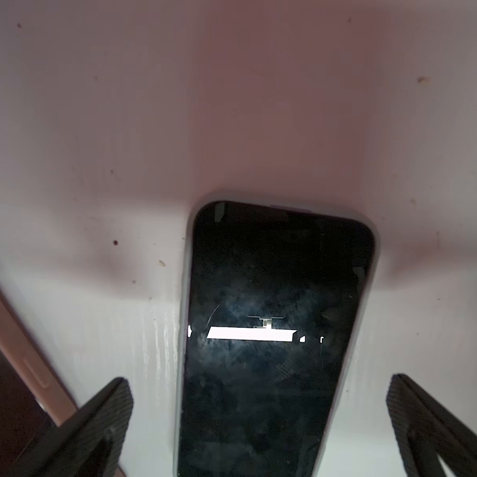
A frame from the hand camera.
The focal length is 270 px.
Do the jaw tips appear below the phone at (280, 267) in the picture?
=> Yes.
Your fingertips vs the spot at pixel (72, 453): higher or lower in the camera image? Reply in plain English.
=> The fingertips are higher in the camera image.
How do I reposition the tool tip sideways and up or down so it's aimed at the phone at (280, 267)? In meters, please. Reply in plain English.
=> Lining up the fingers on the phone at (280, 267) means moving them 0.008m right and 0.026m up.
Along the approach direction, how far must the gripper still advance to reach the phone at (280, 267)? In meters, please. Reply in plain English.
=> Along the tool axis, the phone at (280, 267) sits beyond the tool tip by 0.034m.
